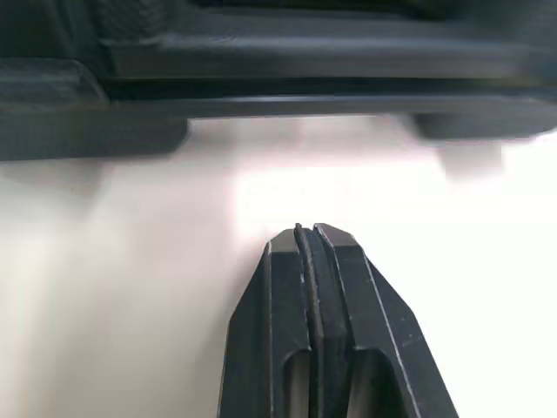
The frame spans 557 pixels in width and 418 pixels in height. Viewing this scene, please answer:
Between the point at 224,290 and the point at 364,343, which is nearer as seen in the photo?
the point at 364,343

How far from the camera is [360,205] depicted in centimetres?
11.3

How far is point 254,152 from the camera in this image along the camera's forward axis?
11.8cm

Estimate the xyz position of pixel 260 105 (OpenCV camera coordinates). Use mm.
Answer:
(-4, -26, 86)

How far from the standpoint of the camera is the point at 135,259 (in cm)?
9.4

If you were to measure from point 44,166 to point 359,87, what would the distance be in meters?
0.092

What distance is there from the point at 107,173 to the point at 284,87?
0.189 ft

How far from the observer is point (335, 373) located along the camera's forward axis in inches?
2.25

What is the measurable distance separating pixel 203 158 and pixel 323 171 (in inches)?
1.62

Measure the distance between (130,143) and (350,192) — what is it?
70 mm

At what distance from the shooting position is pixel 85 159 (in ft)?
0.334

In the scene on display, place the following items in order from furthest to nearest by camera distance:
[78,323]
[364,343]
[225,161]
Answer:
[225,161], [78,323], [364,343]

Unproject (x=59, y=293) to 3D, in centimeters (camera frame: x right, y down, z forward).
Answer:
(-5.5, 2.1, 8.7)

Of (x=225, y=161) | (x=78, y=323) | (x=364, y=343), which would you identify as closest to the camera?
(x=364, y=343)

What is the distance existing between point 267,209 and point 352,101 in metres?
0.040

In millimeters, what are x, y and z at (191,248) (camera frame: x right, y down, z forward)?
(-24, 11, 98)

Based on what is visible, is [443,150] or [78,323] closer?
[78,323]

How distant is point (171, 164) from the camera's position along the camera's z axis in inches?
4.19

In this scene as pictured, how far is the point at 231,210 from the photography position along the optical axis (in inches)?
4.11

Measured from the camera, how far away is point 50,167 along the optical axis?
10.0 centimetres

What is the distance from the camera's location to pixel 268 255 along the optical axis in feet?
0.247

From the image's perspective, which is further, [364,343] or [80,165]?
[80,165]

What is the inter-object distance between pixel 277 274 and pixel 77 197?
0.215 ft
